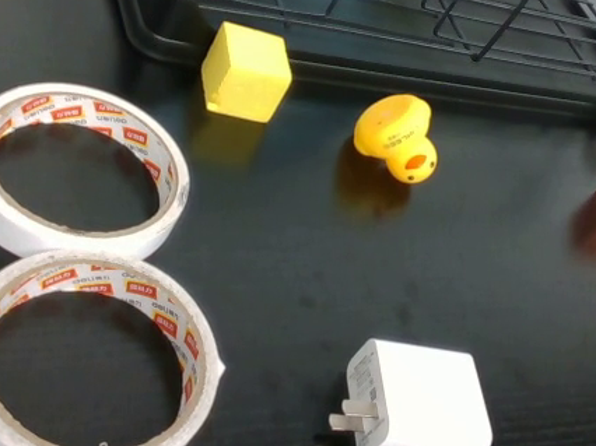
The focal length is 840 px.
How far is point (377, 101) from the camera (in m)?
0.54
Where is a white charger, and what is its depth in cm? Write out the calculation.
Pixel: (419, 404)
Opposite edges: (348, 396), (489, 418)
Size in pixels = sqrt((489 - 348)^2 + (418 - 396)^2) = 143 px
Real size ≈ 6.1 cm
Distance = focal length * real size / size in pixels = 840 * 6.1 / 143 = 35.8 cm
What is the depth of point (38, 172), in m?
0.38
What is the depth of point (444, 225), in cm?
48.9
